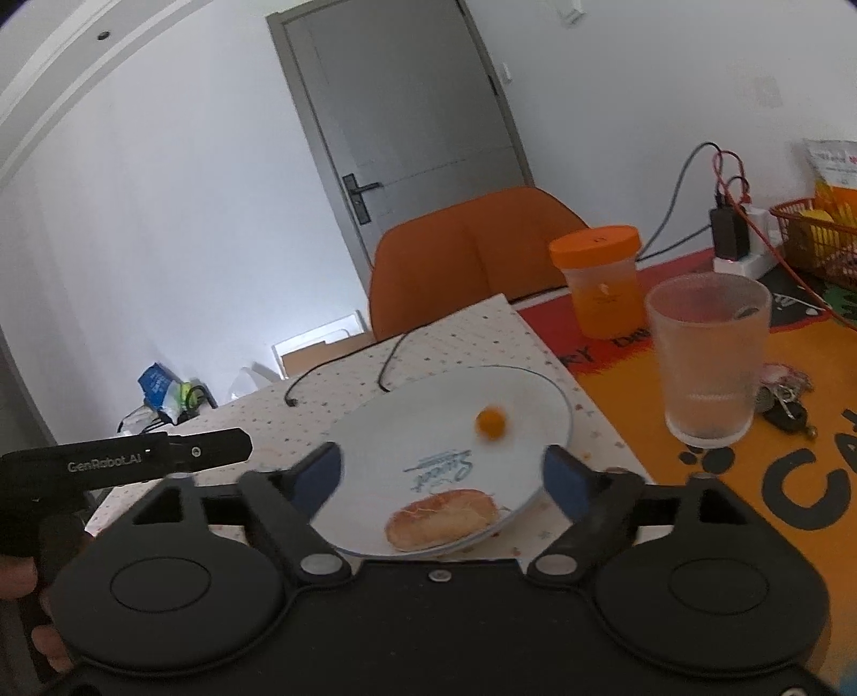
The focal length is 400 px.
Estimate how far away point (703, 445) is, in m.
0.23
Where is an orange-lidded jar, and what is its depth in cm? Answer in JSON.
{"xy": [603, 281], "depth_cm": 37.7}
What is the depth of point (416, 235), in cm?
79.0
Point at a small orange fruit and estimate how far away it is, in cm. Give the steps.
Location: (490, 421)
Opposite edges: (490, 406), (490, 441)
Apparent size = 441 − 406 = 35 px
Physical size ≈ 2.8 cm
Depth = focal length × physical size / apparent size = 400 × 2.8 / 35 = 32.0 cm
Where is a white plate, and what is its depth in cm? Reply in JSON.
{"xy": [536, 396], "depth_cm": 29.9}
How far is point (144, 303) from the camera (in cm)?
167.1
